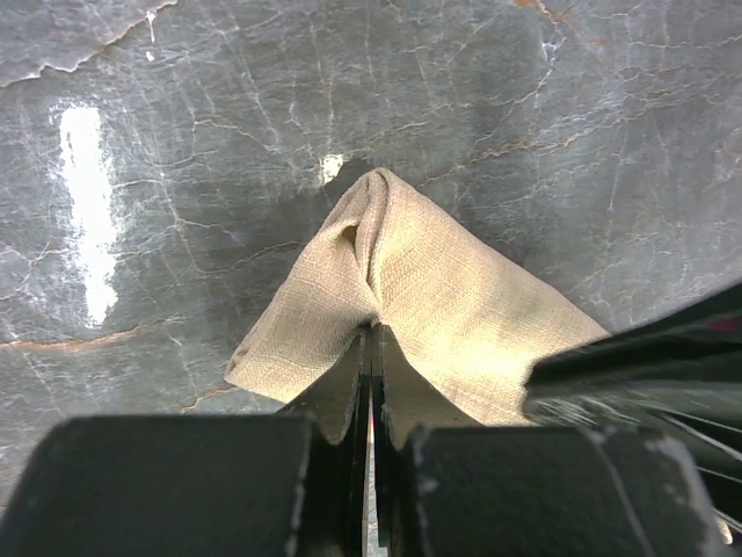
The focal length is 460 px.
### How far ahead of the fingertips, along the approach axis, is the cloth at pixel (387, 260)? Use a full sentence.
The forward distance from the fingertips along the gripper's pointing direction to the cloth at pixel (387, 260) is 1.4 centimeters.

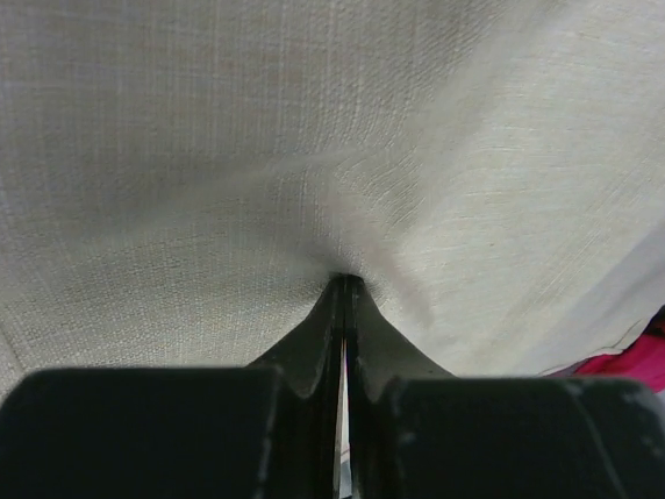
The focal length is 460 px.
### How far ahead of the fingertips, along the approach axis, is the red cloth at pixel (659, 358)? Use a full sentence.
The forward distance from the fingertips along the gripper's pointing direction to the red cloth at pixel (659, 358) is 10.1 centimeters.

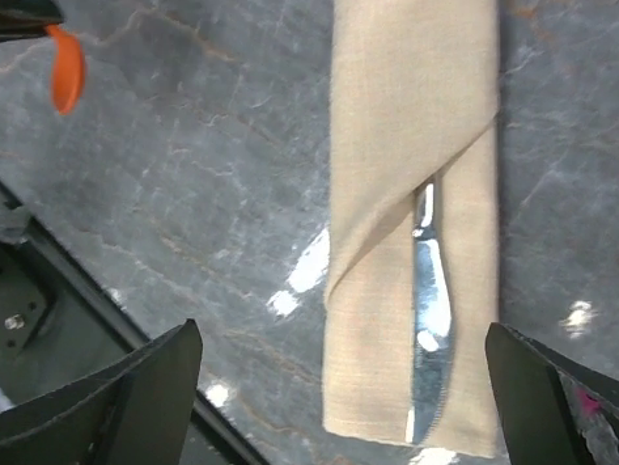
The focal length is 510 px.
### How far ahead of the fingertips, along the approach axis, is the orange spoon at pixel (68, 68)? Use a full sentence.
The forward distance from the fingertips along the gripper's pointing direction to the orange spoon at pixel (68, 68) is 20.8 centimeters.

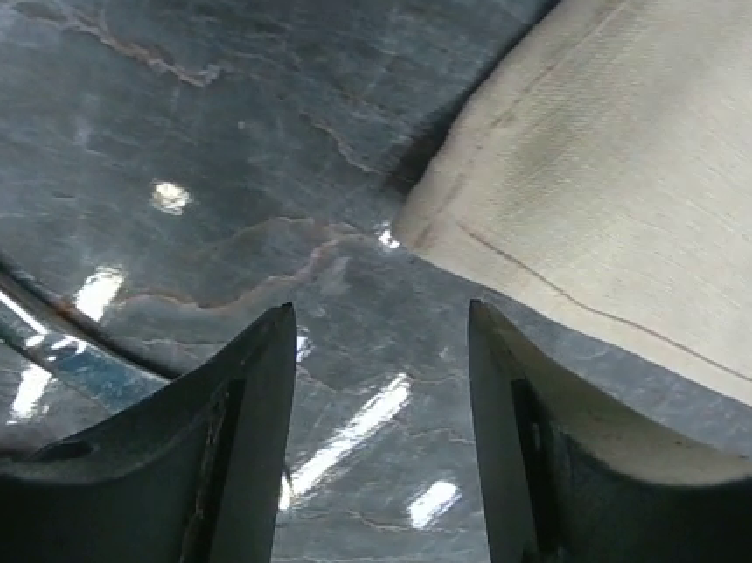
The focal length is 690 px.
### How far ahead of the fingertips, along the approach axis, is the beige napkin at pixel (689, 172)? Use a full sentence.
The forward distance from the fingertips along the gripper's pointing direction to the beige napkin at pixel (689, 172) is 4.7 centimeters.

